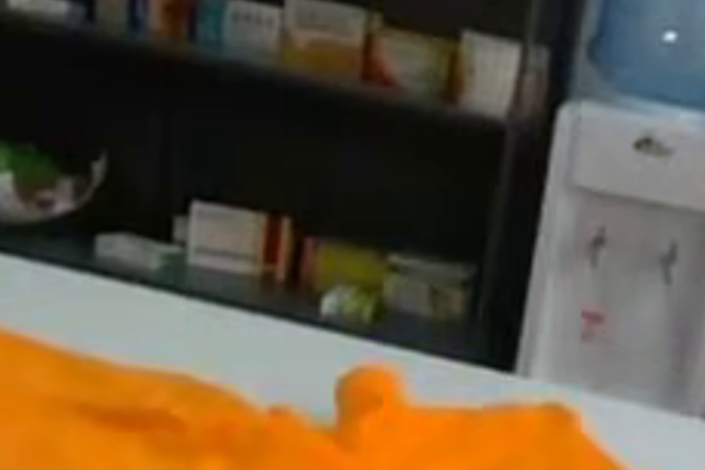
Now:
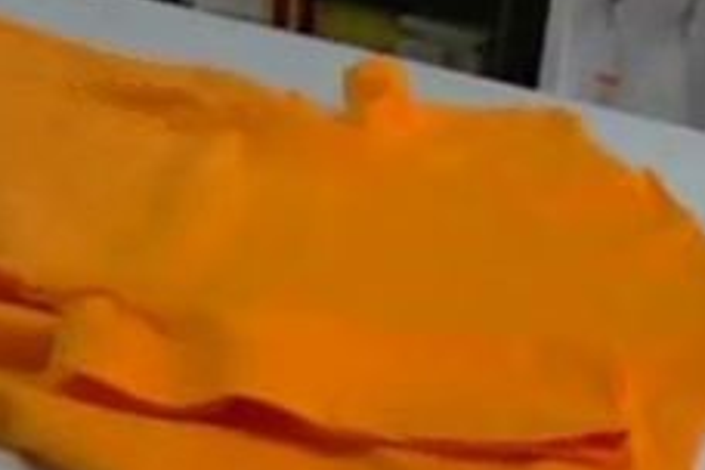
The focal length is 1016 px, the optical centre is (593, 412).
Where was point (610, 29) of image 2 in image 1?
[594, 271]
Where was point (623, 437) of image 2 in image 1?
out of view
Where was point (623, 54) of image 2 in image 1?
[606, 294]
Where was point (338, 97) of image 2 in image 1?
[329, 408]
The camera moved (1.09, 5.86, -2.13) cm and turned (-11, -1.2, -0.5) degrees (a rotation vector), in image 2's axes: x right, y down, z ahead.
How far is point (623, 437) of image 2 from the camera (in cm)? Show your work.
In image 1: out of view, so can't triangulate
Depth ≈ 30.0 cm
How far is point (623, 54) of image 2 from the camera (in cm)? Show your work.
In image 1: (606, 294)
Lens distortion: small
Without the rotation = (606, 294) rotated by (11, 1.2, 0.5) degrees = (630, 89)
Shift in y = 89 − 54 = 35 px
Pixels from centre = 89 − 412 = -323 px
Depth = (focal length × move down − pixels from centre × move ahead) / shift = (1016 × 5.86 − (-323) × (-2.13)) / 35 = (5953.76 − 687.99) / 35 = 5265.77 / 35 = 150.5 cm
